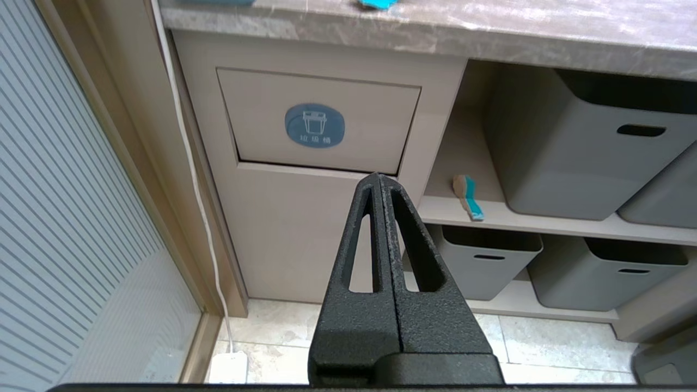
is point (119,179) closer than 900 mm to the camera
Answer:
yes
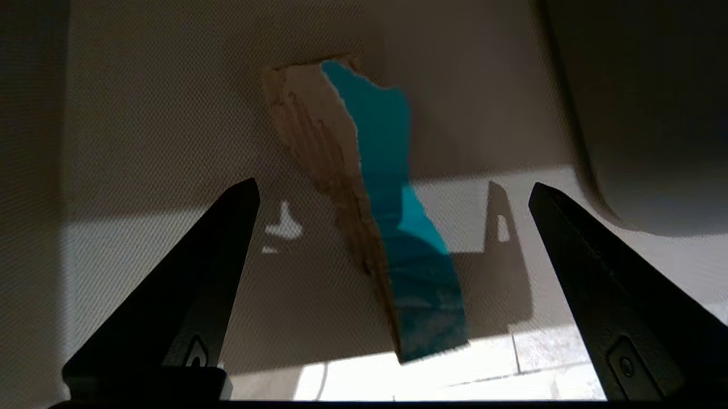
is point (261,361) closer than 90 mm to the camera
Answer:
no
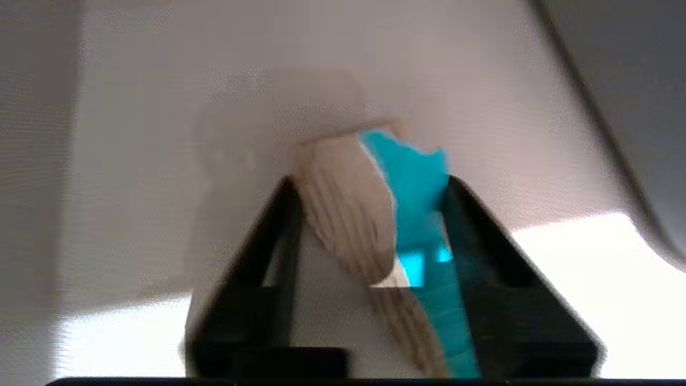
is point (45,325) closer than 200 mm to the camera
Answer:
yes
